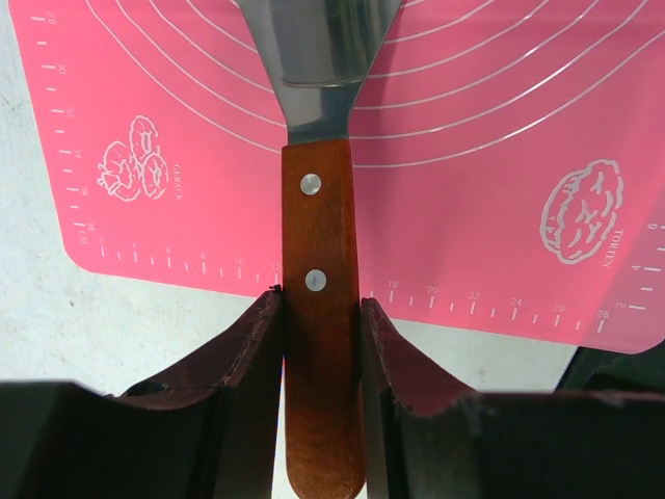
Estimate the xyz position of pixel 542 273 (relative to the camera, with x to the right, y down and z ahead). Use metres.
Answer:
(0.094, 0.011, 0.198)

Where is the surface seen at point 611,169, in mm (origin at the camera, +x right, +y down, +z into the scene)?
(110, -31, 175)

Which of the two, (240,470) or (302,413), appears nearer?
(240,470)

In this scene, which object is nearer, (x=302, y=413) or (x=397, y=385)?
(x=397, y=385)

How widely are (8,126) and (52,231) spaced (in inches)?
2.18

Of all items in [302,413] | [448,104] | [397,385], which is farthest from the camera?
[448,104]

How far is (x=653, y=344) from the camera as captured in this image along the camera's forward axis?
0.20 meters

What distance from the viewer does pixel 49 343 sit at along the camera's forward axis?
279mm

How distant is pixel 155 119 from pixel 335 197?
11.1 centimetres

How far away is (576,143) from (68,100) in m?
0.22

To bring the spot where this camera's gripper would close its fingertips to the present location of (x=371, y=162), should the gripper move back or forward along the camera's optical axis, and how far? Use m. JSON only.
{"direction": "forward", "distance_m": 0.043}

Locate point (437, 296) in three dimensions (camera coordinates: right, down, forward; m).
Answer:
(0.050, 0.022, 0.213)

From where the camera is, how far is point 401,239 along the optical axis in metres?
0.20

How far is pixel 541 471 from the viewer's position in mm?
29

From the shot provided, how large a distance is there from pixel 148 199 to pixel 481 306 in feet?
0.55

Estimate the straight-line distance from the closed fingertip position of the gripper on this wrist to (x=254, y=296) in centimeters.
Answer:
9.3

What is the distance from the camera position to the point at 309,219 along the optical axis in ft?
0.46

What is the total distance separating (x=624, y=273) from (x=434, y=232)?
0.273 feet

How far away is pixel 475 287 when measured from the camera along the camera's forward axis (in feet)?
0.68

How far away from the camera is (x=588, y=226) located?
0.18 metres

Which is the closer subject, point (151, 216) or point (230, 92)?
point (230, 92)

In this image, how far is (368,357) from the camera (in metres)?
0.10

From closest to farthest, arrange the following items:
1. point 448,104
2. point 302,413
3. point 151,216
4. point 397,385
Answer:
point 397,385
point 302,413
point 448,104
point 151,216

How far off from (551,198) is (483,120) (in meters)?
0.04

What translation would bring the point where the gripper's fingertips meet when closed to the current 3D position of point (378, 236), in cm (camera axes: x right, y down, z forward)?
(2.4, -2.5, 5.7)

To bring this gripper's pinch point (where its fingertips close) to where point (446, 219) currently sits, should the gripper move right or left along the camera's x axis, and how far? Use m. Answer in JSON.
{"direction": "right", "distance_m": 0.053}

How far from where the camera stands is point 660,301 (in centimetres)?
19.3
